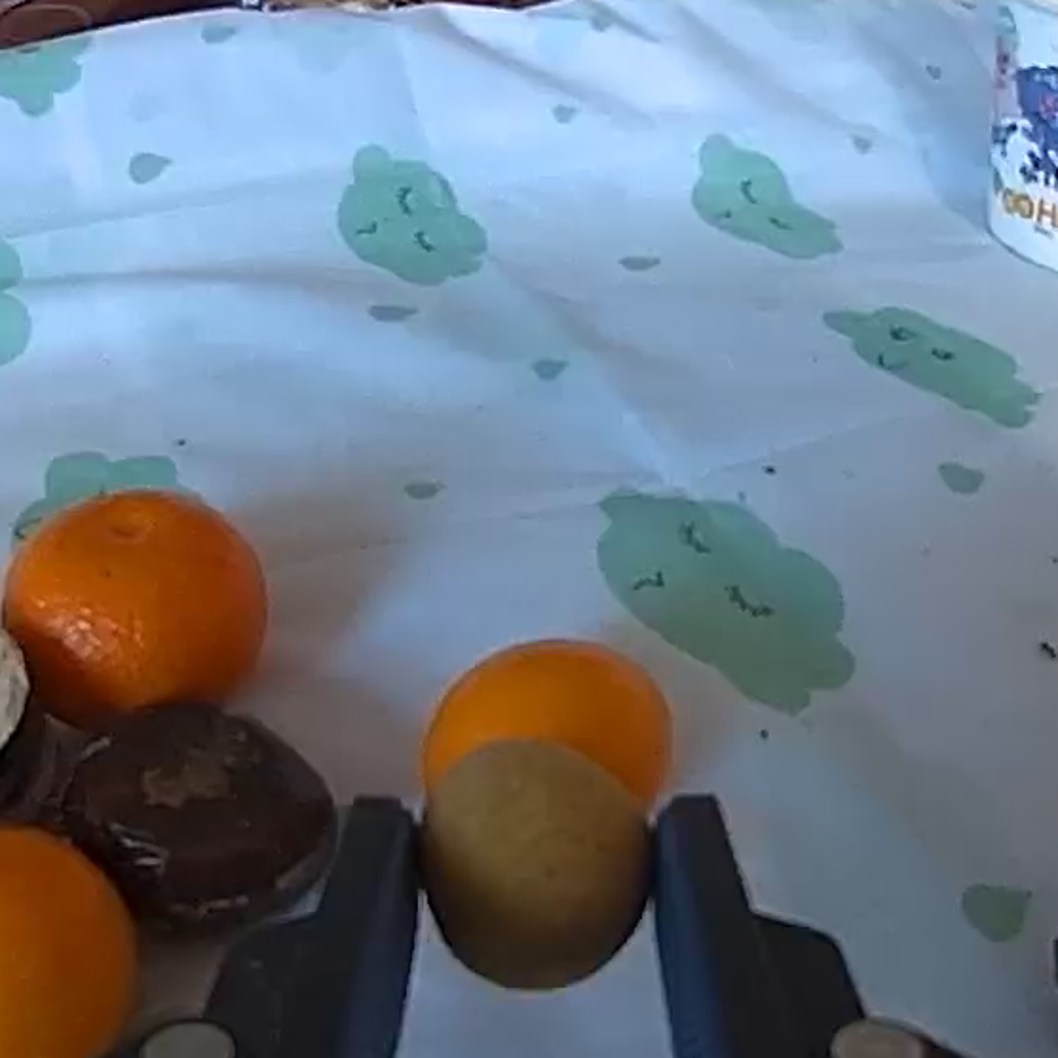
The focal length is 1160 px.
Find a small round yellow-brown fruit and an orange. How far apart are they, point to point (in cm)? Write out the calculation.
Small round yellow-brown fruit: at (540, 848), depth ≈ 11.1 cm
Orange: at (0, 943), depth ≈ 12.8 cm
Offset across the image ≈ 7.0 cm
Depth offset = 12.8 - 11.1 = 1.7 cm
Distance = √(offset across the image² + depth offset²) = √(7.0² + 1.7²) = 7.2 cm
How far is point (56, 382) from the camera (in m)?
0.292
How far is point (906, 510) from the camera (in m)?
0.251
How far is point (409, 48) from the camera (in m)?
0.378
